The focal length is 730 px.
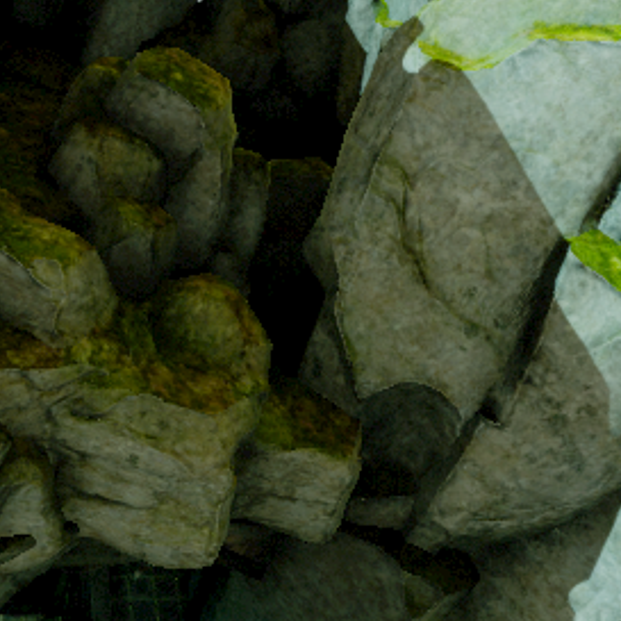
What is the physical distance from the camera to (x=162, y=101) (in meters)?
12.8

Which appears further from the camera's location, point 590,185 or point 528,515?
point 528,515

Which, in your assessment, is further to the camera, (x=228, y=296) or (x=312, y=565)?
(x=312, y=565)

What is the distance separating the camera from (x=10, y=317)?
10.6 m

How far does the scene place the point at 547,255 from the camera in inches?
458

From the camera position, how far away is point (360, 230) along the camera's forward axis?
1230 centimetres

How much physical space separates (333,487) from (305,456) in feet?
2.79

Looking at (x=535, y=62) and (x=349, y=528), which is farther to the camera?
(x=349, y=528)

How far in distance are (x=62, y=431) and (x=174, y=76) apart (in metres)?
6.61

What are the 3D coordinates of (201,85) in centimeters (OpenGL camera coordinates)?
(-207, 420, -1338)

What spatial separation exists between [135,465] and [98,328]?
218cm

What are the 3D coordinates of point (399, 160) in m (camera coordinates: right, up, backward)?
(1.41, 2.47, -12.05)

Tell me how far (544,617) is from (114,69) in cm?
1304

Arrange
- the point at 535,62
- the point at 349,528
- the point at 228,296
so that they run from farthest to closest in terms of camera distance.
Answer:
the point at 349,528 > the point at 228,296 > the point at 535,62

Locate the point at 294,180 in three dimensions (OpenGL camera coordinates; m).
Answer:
(-0.43, 3.04, -16.98)

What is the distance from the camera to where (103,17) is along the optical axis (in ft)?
58.6

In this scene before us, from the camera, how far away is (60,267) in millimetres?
10462

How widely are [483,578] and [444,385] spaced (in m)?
4.35

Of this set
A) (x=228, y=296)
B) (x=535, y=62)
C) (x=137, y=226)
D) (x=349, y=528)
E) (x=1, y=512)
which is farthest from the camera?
(x=349, y=528)

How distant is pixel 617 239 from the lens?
1145 cm

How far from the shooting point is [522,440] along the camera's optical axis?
12.1 m

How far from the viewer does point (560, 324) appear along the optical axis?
445 inches

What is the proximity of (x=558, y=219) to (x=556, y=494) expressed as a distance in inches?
180
